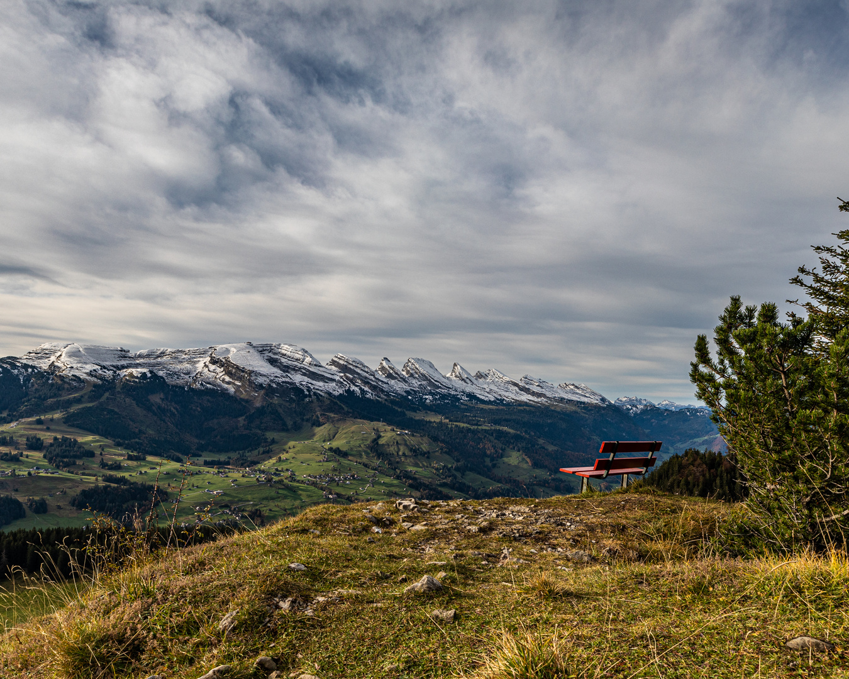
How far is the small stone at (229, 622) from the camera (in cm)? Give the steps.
Edges: (238, 610), (220, 631)
True size ≈ 37.7 cm
Apparent size = sqrt((238 - 220)^2 + (631 - 610)^2) = 28 px
Focal length ≈ 400 px
Depth = focal length * true size / apparent size = 400 * 37.7 / 28 = 538.6 cm
